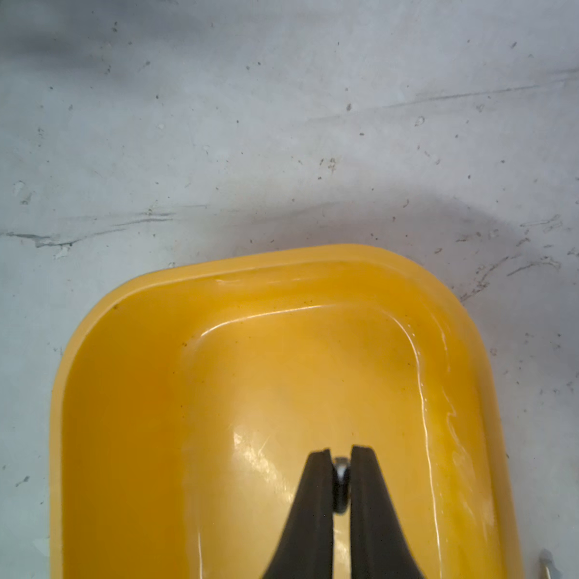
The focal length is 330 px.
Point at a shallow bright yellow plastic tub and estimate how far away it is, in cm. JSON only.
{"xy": [245, 363], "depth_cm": 18.3}
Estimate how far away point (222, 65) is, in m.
0.203
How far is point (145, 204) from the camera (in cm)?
20.2
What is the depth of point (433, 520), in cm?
16.3
